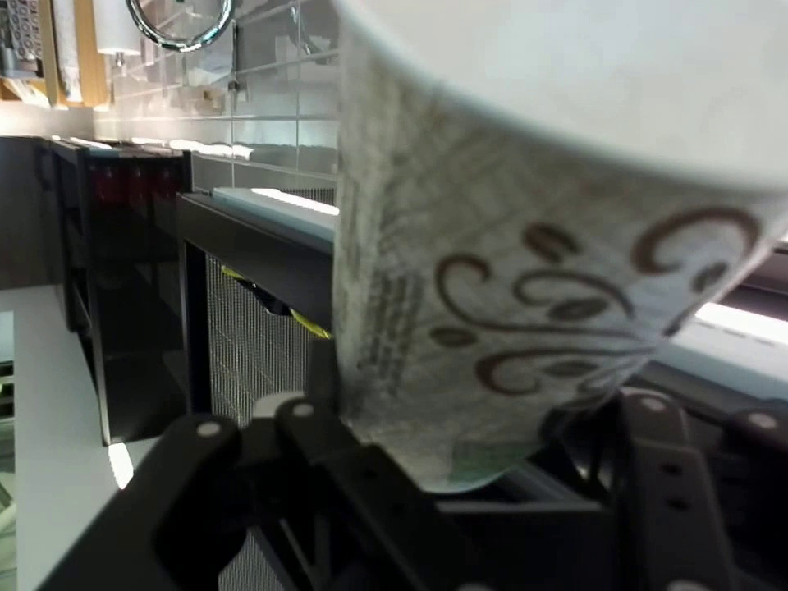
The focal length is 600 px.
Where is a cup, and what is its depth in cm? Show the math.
Location: (508, 279)
Edge pixels: (335, 246), (773, 246)
Size in the image = 773 - 335 = 438 px
Physical size ≈ 6.5 cm
Depth = focal length · physical size / size in the image = 600 · 6.5 / 438 = 8.9 cm
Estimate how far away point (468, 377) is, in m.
0.104
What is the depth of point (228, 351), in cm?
81.6
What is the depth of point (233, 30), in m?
1.235
